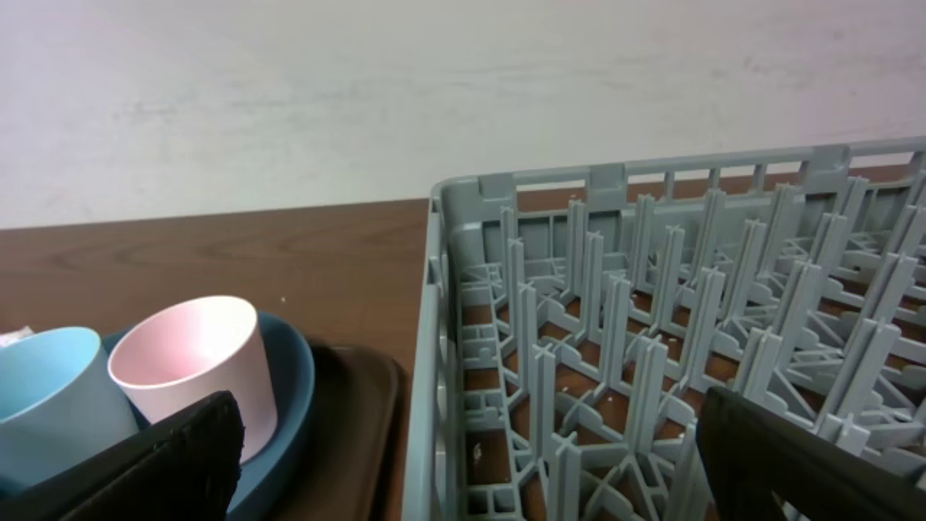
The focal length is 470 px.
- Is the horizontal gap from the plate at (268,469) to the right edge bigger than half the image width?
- yes
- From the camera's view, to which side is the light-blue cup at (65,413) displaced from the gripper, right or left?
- left
